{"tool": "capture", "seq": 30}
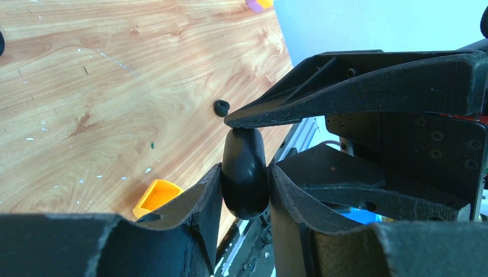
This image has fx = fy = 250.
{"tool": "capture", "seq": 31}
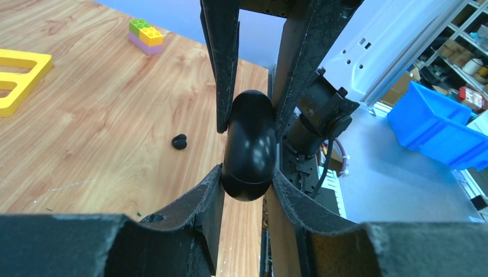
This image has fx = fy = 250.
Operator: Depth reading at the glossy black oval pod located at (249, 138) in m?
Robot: 0.114 metres
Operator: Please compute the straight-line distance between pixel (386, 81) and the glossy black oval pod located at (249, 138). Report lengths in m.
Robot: 0.692 metres
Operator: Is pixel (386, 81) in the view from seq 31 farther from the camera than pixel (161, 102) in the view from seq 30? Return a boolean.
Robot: true
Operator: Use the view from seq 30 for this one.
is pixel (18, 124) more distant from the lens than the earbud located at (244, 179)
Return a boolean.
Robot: true
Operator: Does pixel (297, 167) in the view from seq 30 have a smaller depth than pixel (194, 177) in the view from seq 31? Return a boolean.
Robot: true
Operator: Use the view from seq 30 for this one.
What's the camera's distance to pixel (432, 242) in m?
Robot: 0.034 metres
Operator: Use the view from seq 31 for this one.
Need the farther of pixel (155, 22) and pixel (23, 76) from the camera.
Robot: pixel (155, 22)
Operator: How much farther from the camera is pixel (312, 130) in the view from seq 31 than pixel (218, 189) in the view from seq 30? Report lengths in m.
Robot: 0.309 metres
